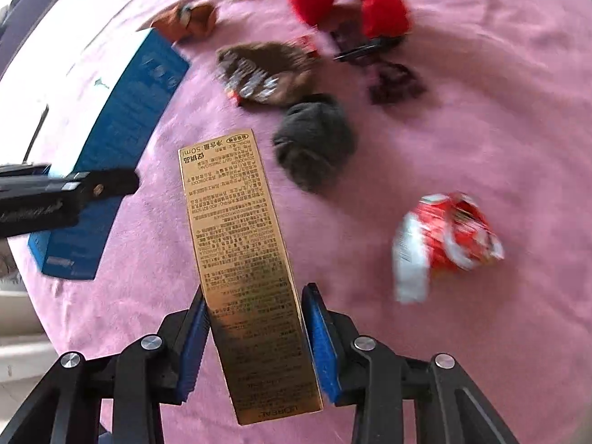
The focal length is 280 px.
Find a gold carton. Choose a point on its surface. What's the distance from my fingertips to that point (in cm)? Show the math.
Where the fingertips would meet: at (258, 298), depth ≈ 12.9 cm
Gold carton: at (243, 262), depth ≈ 10.9 cm
Forward = object depth − fingertip depth = 10.9 − 12.9 = -2.0 cm
Right of the fingertips ≈ -0.6 cm
Down from the fingertips ≈ -2.1 cm
Distance = √(forward² + right² + down²) = √((-2.0)² + (-0.6)² + (-2.1)²) = 3.0 cm
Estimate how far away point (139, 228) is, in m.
0.268
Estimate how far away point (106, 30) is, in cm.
40.0
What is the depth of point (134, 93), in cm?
15.0
